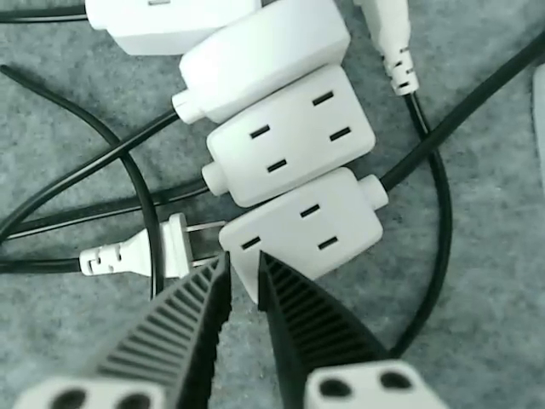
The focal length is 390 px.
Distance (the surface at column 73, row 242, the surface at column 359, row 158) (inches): 3.8
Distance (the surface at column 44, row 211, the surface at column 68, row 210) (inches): 0.3
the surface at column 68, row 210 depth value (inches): 5.0
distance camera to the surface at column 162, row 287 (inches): 4.6
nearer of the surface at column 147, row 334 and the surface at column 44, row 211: surface at column 147, row 334
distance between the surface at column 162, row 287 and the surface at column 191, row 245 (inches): 0.6
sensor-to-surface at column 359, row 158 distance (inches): 4.8
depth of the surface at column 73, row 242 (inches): 5.0
